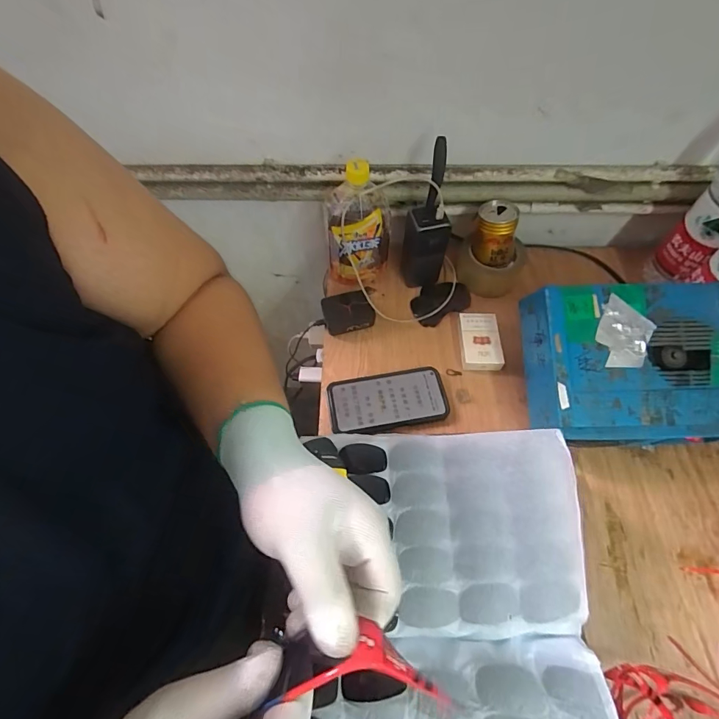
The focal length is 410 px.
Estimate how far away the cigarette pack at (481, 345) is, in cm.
62.4
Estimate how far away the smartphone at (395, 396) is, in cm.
58.1
